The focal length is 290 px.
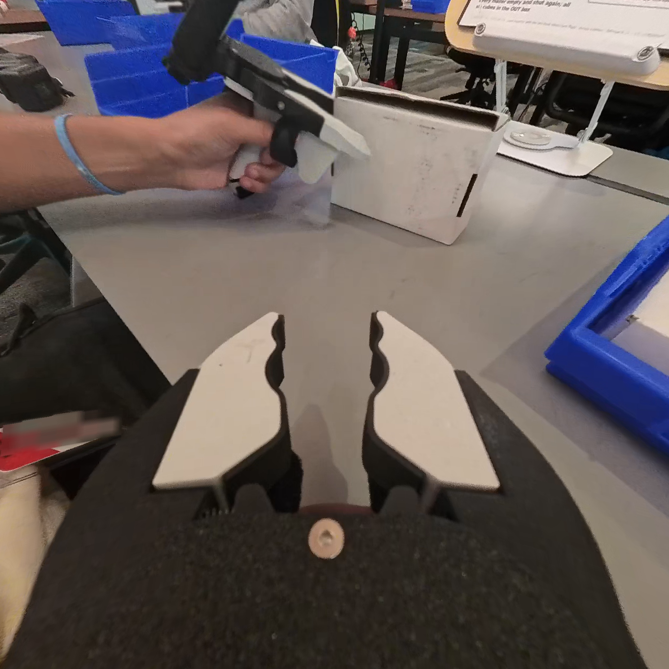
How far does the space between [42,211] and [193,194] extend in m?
0.165

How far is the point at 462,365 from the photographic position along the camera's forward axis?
0.721ft

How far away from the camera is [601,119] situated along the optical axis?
138.8 centimetres

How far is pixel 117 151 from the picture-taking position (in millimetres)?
264

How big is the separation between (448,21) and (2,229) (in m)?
1.674

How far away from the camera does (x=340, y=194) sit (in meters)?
0.344

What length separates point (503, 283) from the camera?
0.918 feet

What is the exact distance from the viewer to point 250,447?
68 millimetres

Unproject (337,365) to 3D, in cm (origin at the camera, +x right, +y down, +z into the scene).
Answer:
(0.2, 2.3, 21.6)

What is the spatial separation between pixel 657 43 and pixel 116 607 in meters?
0.580

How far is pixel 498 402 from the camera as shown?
7.94 inches

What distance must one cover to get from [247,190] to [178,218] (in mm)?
86

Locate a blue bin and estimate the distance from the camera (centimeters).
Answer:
[617,350], 16.9 centimeters

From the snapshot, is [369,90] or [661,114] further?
[661,114]

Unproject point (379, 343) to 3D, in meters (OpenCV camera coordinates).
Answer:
(0.016, 0.003, 0.104)

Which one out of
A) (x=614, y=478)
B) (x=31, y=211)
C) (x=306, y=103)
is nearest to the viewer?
(x=614, y=478)

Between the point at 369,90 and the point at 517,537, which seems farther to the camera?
the point at 369,90

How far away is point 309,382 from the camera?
20.6cm
